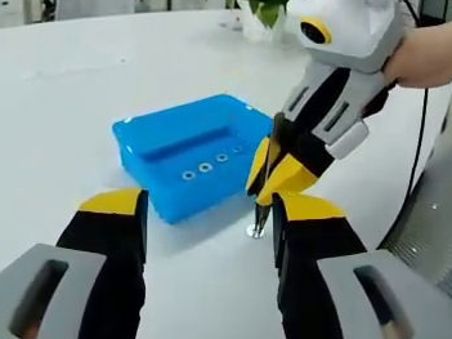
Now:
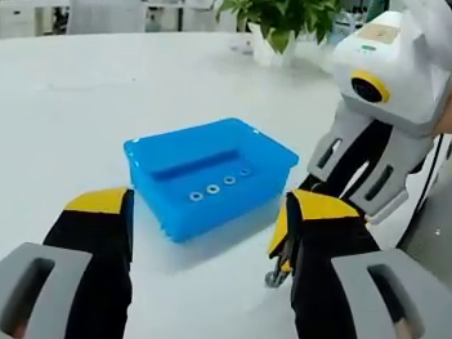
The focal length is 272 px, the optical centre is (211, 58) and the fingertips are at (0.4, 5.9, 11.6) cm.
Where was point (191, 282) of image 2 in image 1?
[188, 265]
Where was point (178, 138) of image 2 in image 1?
[168, 117]
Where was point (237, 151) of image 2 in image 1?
[229, 128]
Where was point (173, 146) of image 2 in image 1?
[163, 125]
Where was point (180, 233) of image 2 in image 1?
[174, 215]
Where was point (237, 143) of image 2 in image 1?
[229, 120]
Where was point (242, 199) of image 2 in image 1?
[236, 176]
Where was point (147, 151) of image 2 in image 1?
[137, 131]
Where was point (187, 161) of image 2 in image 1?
[178, 140]
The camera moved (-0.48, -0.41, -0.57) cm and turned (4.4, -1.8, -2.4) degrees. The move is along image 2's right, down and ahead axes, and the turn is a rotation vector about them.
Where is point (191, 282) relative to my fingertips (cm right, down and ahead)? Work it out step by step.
Same point in image 1: (188, 265)
Lens distortion: too large to triangulate
Depth by eye ≈ 17.1 cm
Right of the camera ≈ -1.7 cm
Down from the camera ≈ 18.8 cm
Offset = (right, down, depth) - fingertips = (-1.7, 18.8, 17.1) - (0.4, 5.9, 11.6) = (-2.1, 12.9, 5.5) cm
Is that point where the fingertips would close? no
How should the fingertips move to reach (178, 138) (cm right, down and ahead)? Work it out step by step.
Same point in image 1: (168, 117)
Lens distortion: small
Without the rotation = (168, 117) rotated by (-4.4, 1.8, 2.4) degrees = (173, 137)
Parallax in x = 173 - 178 = -5 px, too small to triangulate
Depth by eye ≈ 32.0 cm
Right of the camera ≈ -4.0 cm
Down from the camera ≈ 9.7 cm
Offset = (right, down, depth) - fingertips = (-4.0, 9.7, 32.0) - (0.4, 5.9, 11.6) = (-4.4, 3.8, 20.4) cm
Is that point where the fingertips would close? no
